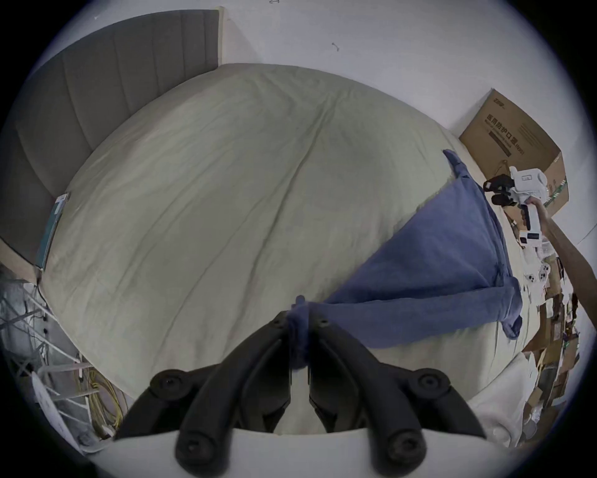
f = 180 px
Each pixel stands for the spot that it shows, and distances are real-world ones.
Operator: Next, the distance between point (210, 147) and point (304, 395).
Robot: 13.0 inches
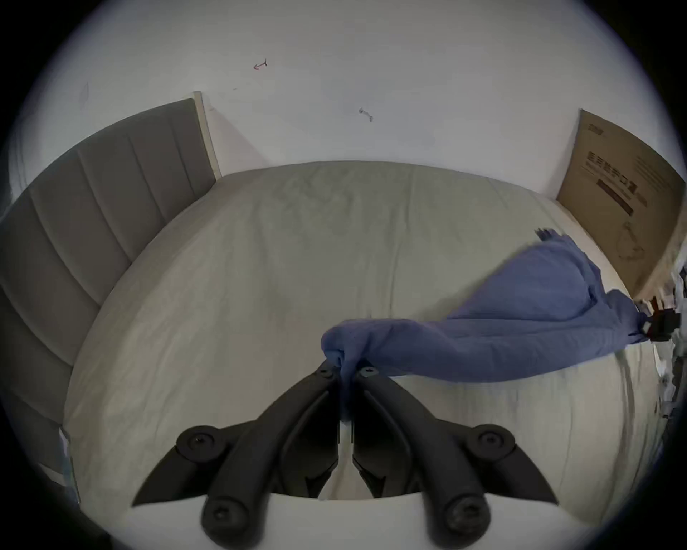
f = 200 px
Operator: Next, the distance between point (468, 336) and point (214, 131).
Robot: 37.0 inches
